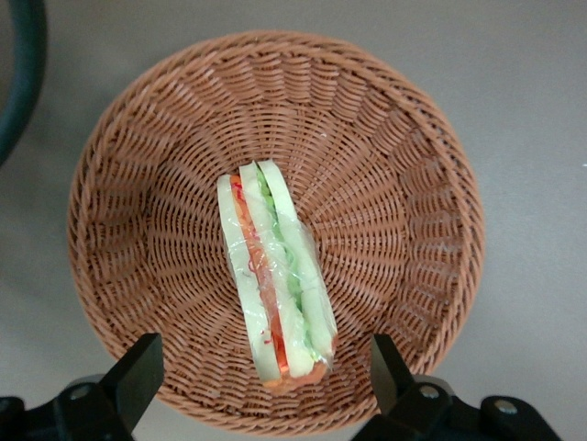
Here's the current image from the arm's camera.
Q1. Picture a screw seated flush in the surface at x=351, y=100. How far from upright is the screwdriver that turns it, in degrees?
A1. 59 degrees

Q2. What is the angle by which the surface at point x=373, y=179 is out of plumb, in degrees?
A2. 86 degrees

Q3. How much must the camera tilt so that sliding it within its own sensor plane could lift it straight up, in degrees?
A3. 80 degrees

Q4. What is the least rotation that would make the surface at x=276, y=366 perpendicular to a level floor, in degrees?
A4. 74 degrees

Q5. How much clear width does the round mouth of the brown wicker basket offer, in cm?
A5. 27.3 cm

